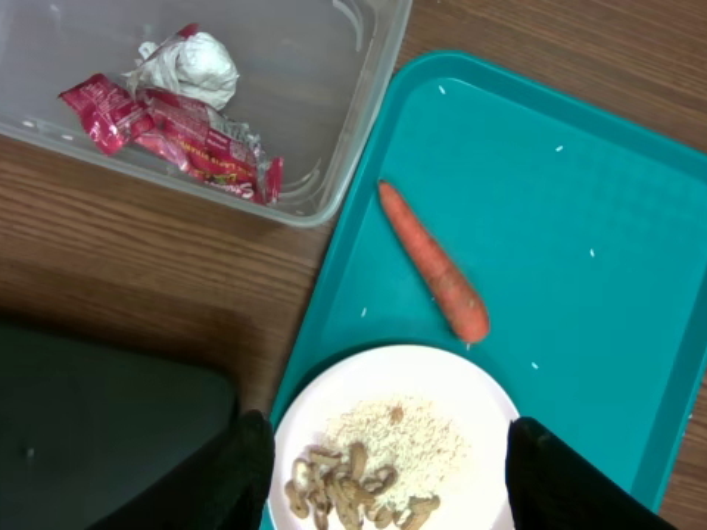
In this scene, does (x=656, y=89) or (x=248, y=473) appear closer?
(x=248, y=473)

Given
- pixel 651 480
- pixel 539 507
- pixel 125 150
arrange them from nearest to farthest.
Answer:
pixel 539 507, pixel 125 150, pixel 651 480

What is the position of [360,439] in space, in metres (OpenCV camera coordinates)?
(0.005, 0.123, 0.336)

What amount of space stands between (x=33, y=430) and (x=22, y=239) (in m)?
0.128

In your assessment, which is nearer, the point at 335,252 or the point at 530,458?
the point at 530,458

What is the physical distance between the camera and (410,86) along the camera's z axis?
0.339 meters

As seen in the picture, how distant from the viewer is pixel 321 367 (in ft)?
1.129

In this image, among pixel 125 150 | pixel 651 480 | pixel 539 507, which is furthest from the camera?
pixel 651 480

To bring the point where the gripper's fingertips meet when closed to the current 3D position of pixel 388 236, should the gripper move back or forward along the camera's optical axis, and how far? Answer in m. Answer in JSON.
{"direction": "forward", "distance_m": 0.249}

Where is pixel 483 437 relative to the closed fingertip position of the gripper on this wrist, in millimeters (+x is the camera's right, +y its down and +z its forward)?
(89, 92, 247)

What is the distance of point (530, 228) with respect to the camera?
1.147ft

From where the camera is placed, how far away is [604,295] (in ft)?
1.161

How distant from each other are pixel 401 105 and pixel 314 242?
0.116 m

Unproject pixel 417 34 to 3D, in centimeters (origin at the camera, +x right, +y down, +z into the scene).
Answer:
(4.7, -16.7, 34.4)

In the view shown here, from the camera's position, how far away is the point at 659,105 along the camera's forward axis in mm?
356

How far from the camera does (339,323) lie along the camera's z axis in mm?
344

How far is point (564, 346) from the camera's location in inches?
13.90

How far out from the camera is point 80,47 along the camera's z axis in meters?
0.332

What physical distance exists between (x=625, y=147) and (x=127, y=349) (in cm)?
39.2

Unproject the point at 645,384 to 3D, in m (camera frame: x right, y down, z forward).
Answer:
(0.231, 0.095, 0.358)

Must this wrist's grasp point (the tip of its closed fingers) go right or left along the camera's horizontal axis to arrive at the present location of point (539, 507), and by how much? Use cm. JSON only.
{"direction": "right", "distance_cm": 2.3}

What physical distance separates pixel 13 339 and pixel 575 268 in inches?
15.58

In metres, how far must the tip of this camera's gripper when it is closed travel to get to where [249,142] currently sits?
0.221

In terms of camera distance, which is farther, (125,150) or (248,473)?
(125,150)

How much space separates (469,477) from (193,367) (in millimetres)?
211

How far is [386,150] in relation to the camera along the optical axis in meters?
0.343

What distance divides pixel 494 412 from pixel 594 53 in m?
0.283
